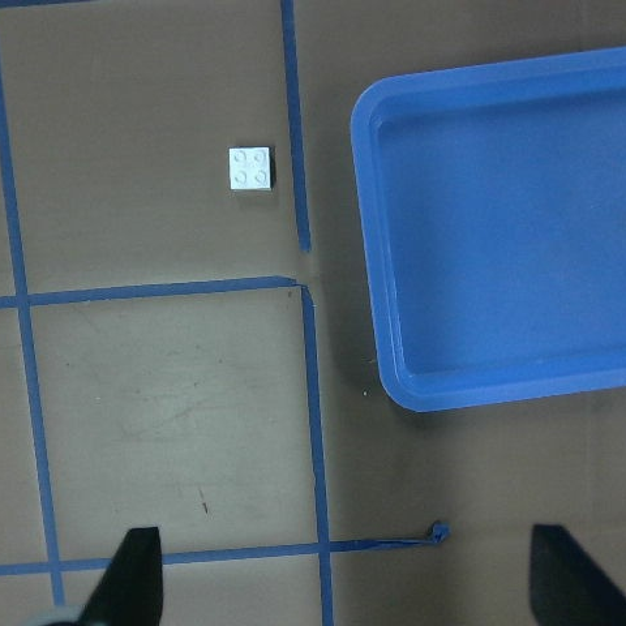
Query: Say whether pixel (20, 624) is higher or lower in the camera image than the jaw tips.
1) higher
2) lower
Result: 2
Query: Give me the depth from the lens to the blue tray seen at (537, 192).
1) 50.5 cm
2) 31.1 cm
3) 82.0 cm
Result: 1
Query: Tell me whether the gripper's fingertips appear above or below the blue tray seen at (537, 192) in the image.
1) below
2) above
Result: 1
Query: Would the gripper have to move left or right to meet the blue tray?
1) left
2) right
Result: 2
